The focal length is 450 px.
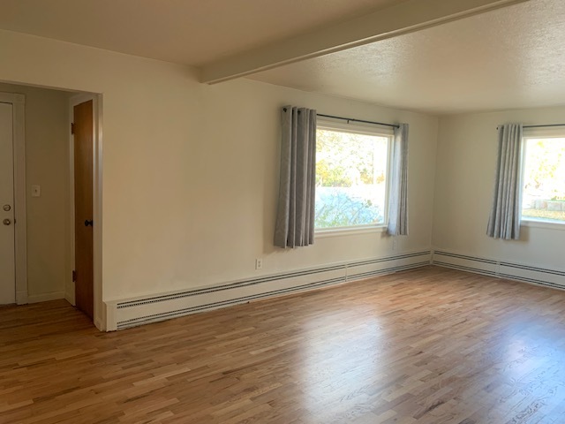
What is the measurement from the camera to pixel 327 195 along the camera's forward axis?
5.67 meters

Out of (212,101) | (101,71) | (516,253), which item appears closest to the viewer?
(101,71)

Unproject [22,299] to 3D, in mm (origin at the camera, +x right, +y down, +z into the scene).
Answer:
(-2649, 895, 4551)

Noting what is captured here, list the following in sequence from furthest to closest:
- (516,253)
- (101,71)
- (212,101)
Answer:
(516,253) → (212,101) → (101,71)

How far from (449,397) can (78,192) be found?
3737 mm

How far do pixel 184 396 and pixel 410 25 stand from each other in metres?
2.60

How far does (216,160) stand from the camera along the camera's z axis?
4477 mm

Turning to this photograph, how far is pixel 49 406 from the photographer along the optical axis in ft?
8.66

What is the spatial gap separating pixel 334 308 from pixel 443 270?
2.86m

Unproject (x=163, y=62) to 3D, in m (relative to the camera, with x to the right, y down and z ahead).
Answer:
(-1.07, -1.34, 4.01)

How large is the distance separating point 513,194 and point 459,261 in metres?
1.36

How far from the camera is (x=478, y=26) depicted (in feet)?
9.12

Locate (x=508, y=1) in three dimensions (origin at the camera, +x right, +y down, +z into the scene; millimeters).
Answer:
(1088, -1012, 2146)

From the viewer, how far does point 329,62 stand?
3.72 m

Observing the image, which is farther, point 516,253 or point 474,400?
point 516,253

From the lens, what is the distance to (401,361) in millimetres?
3412

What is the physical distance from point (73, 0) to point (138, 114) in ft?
4.54

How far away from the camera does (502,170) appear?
244 inches

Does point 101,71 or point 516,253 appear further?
point 516,253

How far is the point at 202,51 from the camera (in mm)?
3645

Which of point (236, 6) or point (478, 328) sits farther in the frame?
point (478, 328)

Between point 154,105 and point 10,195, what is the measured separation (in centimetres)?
181

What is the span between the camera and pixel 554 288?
232 inches
